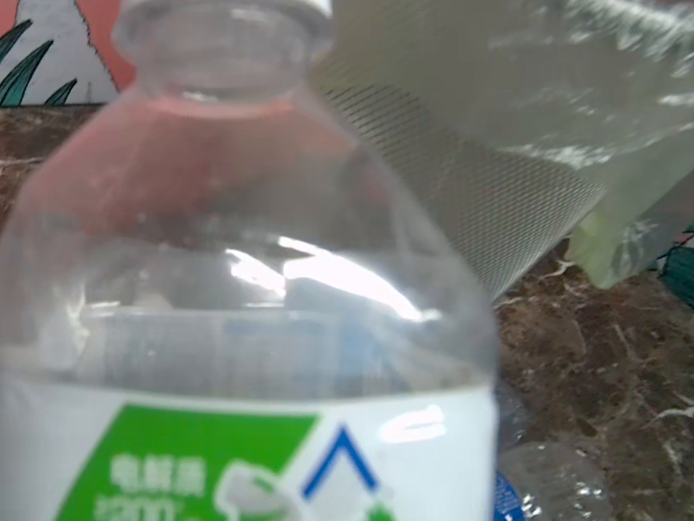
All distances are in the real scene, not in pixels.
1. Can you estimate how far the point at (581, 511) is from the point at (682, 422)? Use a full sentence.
The direct distance between the point at (682, 422) and the point at (581, 511) works out to 25.5 cm.
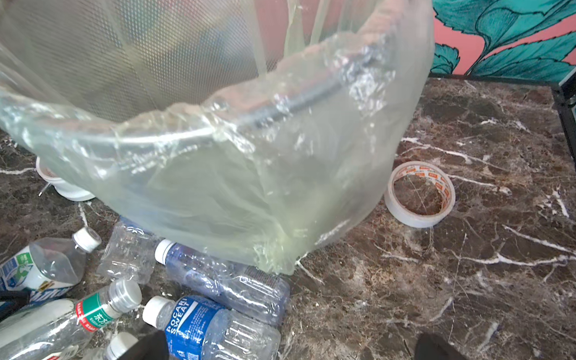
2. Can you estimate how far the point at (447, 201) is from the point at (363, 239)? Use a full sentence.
The direct distance between the point at (363, 239) and the point at (447, 201) works out to 12.9 cm.
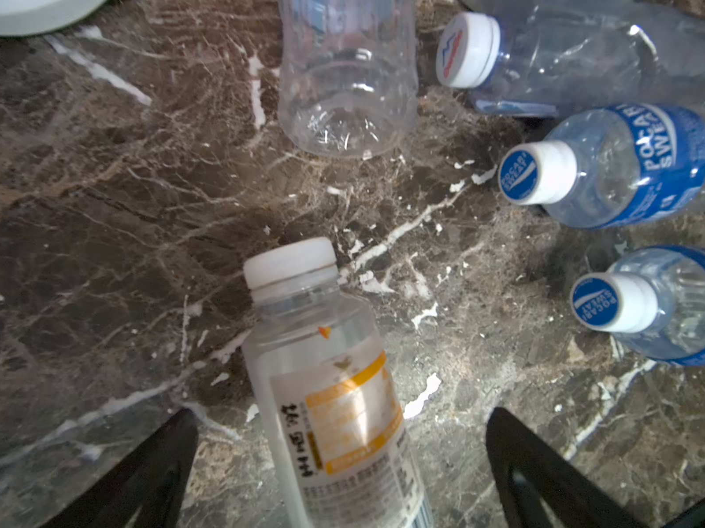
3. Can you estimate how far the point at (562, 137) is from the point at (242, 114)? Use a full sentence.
The direct distance between the point at (242, 114) and the point at (562, 137) works out to 17.8 cm.
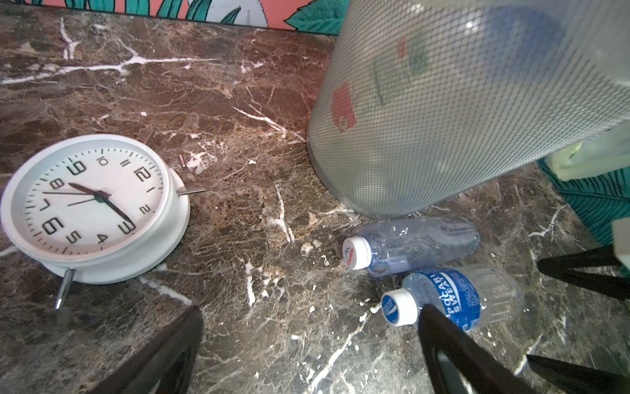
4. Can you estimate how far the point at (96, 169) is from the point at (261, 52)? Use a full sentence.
The direct distance between the point at (261, 52) and the point at (96, 169) works out to 29.5 cm.
